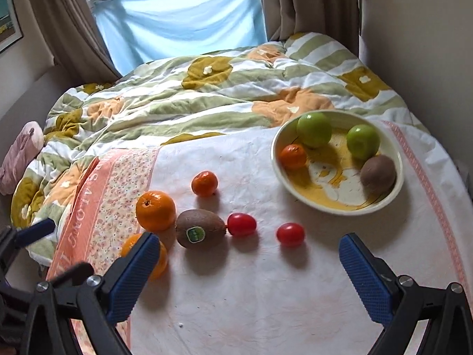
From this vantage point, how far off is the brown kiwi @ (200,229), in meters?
0.232 m.
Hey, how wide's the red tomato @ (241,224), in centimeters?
3.5 cm.
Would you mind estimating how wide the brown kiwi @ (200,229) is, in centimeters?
6.0 cm.
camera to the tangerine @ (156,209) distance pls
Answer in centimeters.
25.4 cm.
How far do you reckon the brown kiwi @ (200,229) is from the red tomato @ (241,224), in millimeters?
48 mm.
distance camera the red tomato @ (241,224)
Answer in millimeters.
246 mm.
